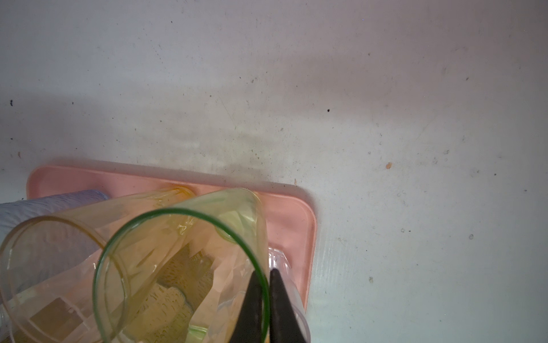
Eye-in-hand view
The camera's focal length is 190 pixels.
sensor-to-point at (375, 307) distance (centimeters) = 24.7
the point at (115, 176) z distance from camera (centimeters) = 25.1
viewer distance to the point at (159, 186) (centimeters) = 24.7
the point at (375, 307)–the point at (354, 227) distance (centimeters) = 10.6
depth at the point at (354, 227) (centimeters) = 23.7
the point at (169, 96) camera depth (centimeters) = 23.6
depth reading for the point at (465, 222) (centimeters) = 22.5
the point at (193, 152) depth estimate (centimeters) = 24.2
